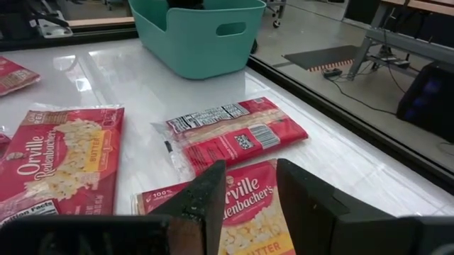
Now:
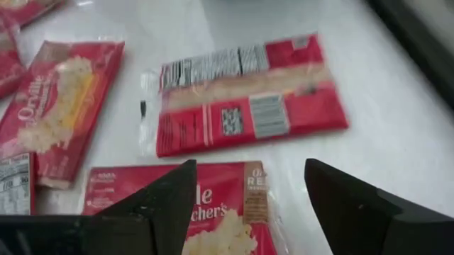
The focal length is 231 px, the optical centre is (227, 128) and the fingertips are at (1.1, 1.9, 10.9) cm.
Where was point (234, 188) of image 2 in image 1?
[269, 174]
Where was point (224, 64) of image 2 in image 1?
[219, 114]
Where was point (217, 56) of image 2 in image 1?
[210, 111]
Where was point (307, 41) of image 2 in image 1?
[262, 99]
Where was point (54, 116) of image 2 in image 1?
[71, 165]
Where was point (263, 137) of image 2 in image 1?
[267, 148]
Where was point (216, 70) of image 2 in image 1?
[214, 117]
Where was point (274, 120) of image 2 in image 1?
[269, 138]
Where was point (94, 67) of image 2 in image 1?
[103, 125]
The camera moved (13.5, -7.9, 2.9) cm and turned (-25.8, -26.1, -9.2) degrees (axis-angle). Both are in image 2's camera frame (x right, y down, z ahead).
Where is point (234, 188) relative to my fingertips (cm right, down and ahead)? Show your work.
In image 1: (269, 174)
Lens distortion: small
Without the rotation = (269, 174) rotated by (25.8, 26.1, 9.2) degrees = (398, 83)
Disparity in x = 398 - 234 = 164 px
Pixels from centre = 398 - 227 = 171 px
Depth = (focal length × move right - pixels from centre × move ahead) / disparity = (231 × 13.5 - 171 × 2.9) / 164 = (3118.5 - 495.9) / 164 = 2622.6 / 164 = 16.0 cm
Right of the camera = (x - centre x) × depth / focal length = (234 - 227) × 16.0 / 231 = 0.5 cm
Down from the camera = (y - centre y) × depth / focal length = (188 - 128) × 16.0 / 231 = 4.2 cm
Offset = (right, down, depth) - fingertips = (0.5, 4.2, 16.0) - (1.1, 1.9, 10.9) = (-0.6, 2.3, 5.1) cm
If I closed now, would that point be between the fingertips? no
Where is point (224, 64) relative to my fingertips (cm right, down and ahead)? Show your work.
In image 1: (219, 114)
Lens distortion: small
Without the rotation = (219, 114) rotated by (25.8, 26.1, 9.2) degrees = (353, -3)
Disparity in x = 353 - 224 = 129 px
Pixels from centre = 353 - 227 = 126 px
Depth = (focal length × move right - pixels from centre × move ahead) / disparity = (231 × 13.5 - 126 × 2.9) / 129 = (3118.5 - 365.4) / 129 = 2753.1 / 129 = 21.3 cm
Right of the camera = (x - centre x) × depth / focal length = (224 - 227) × 21.3 / 231 = -0.3 cm
Down from the camera = (y - centre y) × depth / focal length = (64 - 128) × 21.3 / 231 = -5.9 cm
Offset = (right, down, depth) - fingertips = (-0.3, -5.9, 21.3) - (1.1, 1.9, 10.9) = (-1.4, -7.8, 10.4) cm
If I closed now, would that point be between the fingertips? no
